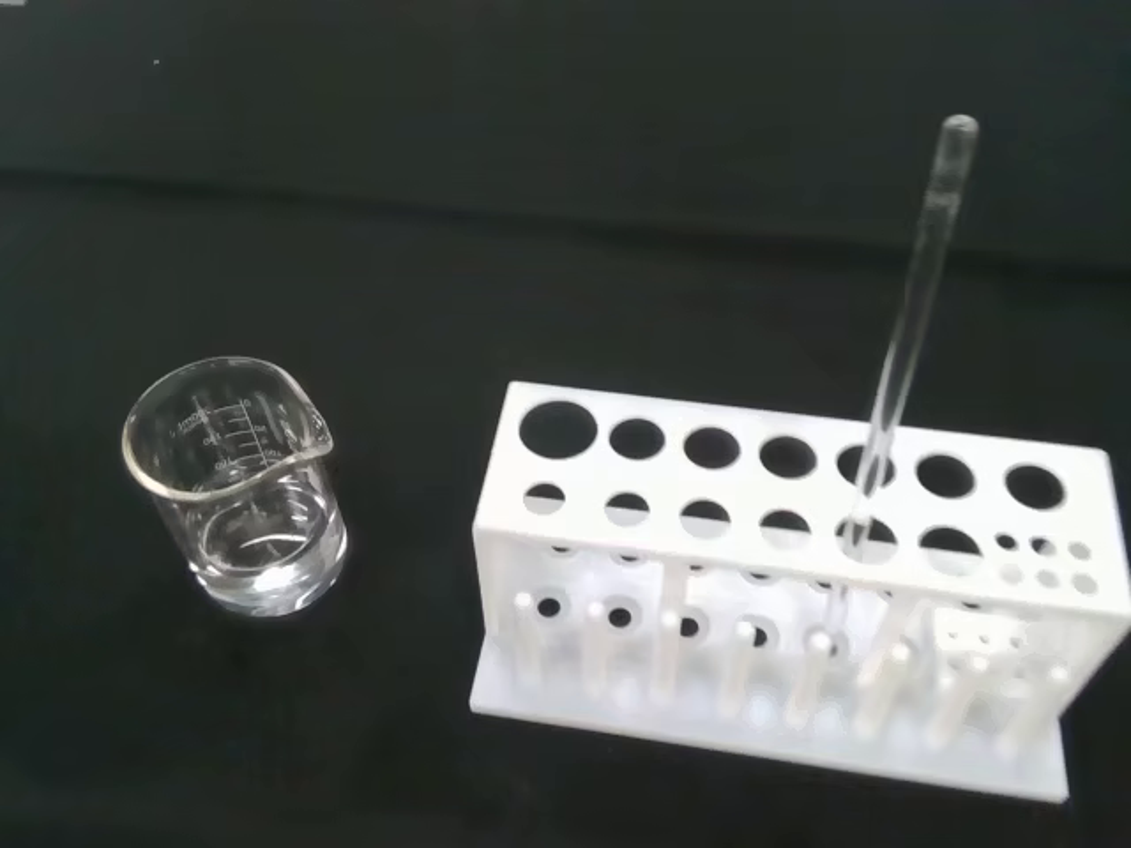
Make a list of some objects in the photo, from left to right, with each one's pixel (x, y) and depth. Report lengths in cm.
1. glass beaker: [230, 451], 45.6 cm
2. white test tube rack: [651, 567], 46.7 cm
3. glass stirring rod: [956, 143], 27.4 cm

